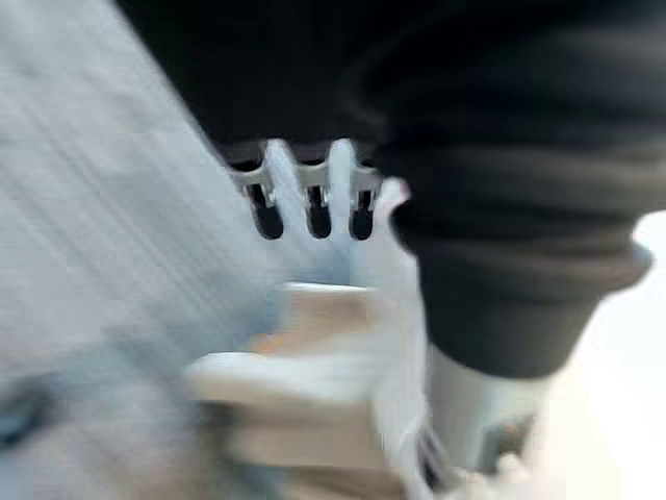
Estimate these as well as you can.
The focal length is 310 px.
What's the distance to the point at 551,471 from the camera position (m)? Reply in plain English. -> The camera sees the point at 551,471 at a depth of 0.124 m.
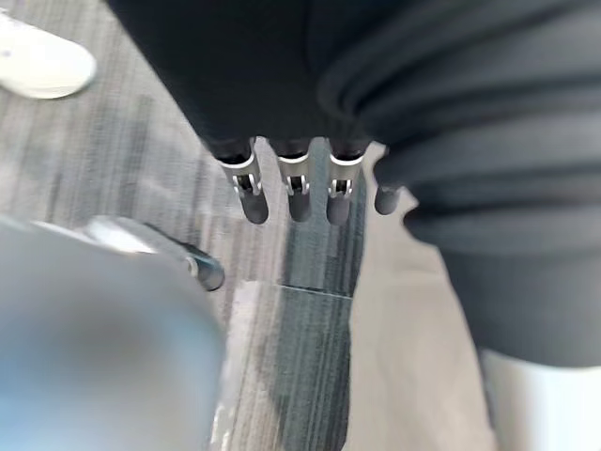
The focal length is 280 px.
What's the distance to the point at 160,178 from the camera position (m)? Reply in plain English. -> The camera sees the point at 160,178 at a depth of 0.530 m.
